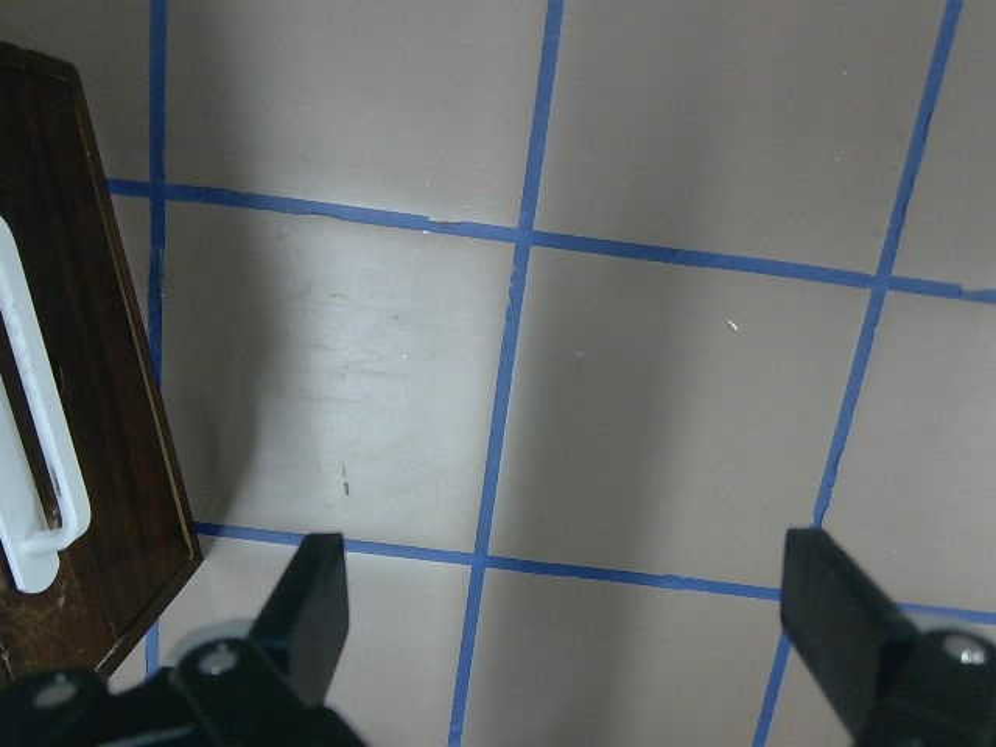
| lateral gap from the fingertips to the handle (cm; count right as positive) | -24.0 |
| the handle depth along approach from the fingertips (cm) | 16.4 |
